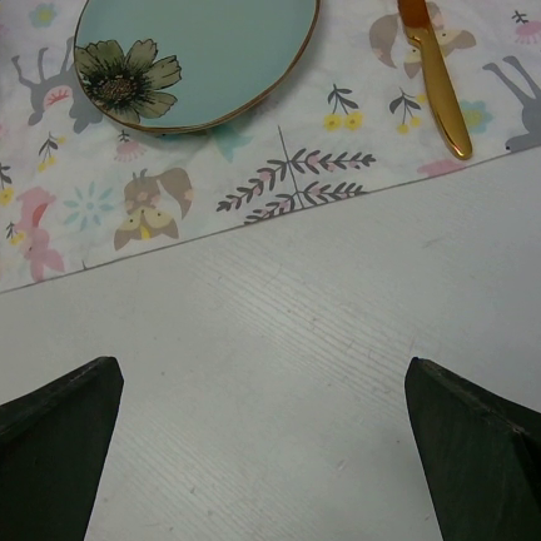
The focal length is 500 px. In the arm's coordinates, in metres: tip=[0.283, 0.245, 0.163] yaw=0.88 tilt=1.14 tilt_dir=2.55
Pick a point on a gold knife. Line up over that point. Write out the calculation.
Gold knife: at (446, 112)
Spot straight below the gripper: (321, 404)
Offset right in the image ≈ 0.092 m
Offset up in the image ≈ 0.186 m
Image right, in the arm's axes = (cos(yaw), sin(yaw)) = (cos(0.88), sin(0.88)) = (0.637, 0.771)
Image up, in the arm's axes = (-sin(yaw), cos(yaw)) = (-0.771, 0.637)
Move = offset right × image right + offset up × image up = 0.092 × (0.637, 0.771) + 0.186 × (-0.771, 0.637) = (-0.085, 0.189) m
Goal = tip + move = (0.283, 0.245) + (-0.085, 0.189) = (0.198, 0.434) m
Length of the move = √((-0.085)² + 0.189²) = 0.207 m
Lined up before moving (within 0.02 m)? 0.207 ≥ 0.02, so no
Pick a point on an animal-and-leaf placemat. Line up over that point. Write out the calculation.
Animal-and-leaf placemat: at (82, 190)
Spot straight below the gripper: (321, 404)
Offset right in the image ≈ -0.176 m
Offset up in the image ≈ 0.164 m
Image right, in the arm's axes = (cos(yaw), sin(yaw)) = (cos(0.88), sin(0.88)) = (0.637, 0.771)
Image up, in the arm's axes = (-sin(yaw), cos(yaw)) = (-0.771, 0.637)
Move = offset right × image right + offset up × image up = -0.176 × (0.637, 0.771) + 0.164 × (-0.771, 0.637) = (-0.239, -0.031) m
Goal = tip + move = (0.283, 0.245) + (-0.239, -0.031) = (0.044, 0.214) m
Length of the move = √((-0.239)² + (-0.031)²) = 0.241 m
Lined up before moving (within 0.02 m)? 0.241 ≥ 0.02, so no
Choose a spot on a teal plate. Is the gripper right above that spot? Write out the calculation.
Teal plate: at (165, 65)
Spot straight below the gripper: (321, 404)
Offset right in the image ≈ -0.110 m
Offset up in the image ≈ 0.262 m
Image right, in the arm's axes = (cos(yaw), sin(yaw)) = (cos(0.88), sin(0.88)) = (0.637, 0.771)
Image up, in the arm's axes = (-sin(yaw), cos(yaw)) = (-0.771, 0.637)
Move = offset right × image right + offset up × image up = -0.110 × (0.637, 0.771) + 0.262 × (-0.771, 0.637) = (-0.272, 0.082) m
Goal = tip + move = (0.283, 0.245) + (-0.272, 0.082) = (0.011, 0.327) m
Length of the move = √((-0.272)² + 0.082²) = 0.284 m
Lined up (within 0.02 m)? 0.284 ≥ 0.02, so no
